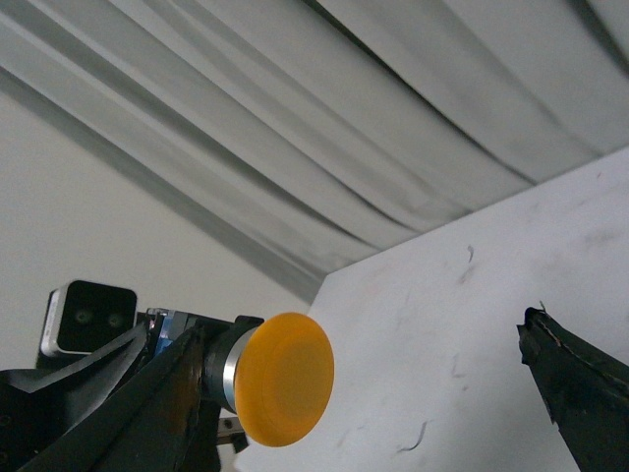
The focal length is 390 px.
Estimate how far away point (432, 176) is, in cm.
57.1
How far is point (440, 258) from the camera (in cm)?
62.9
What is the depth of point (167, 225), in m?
0.892
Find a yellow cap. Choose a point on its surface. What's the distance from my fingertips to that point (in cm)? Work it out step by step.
Where the fingertips would meet: at (345, 328), depth ≈ 10.0 cm
Yellow cap: at (285, 371), depth ≈ 11.9 cm
Ahead = object depth - fingertip depth = 11.9 - 10.0 = 1.9 cm
Right of the fingertips ≈ -1.7 cm
Down from the fingertips ≈ 1.7 cm
Straight-line distance = √(ahead² + right² + down²) = √(1.9² + (-1.7)² + 1.7²) = 3.1 cm
